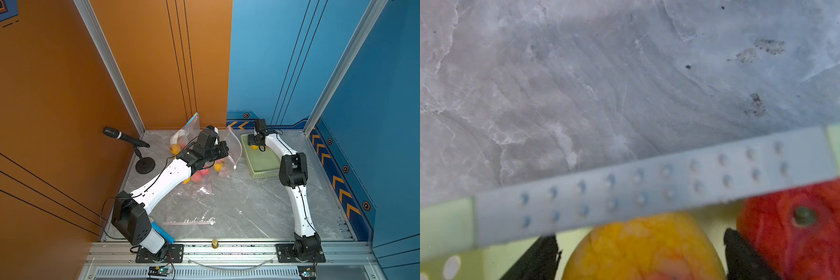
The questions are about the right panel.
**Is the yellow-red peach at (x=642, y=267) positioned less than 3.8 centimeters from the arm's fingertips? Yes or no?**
Yes

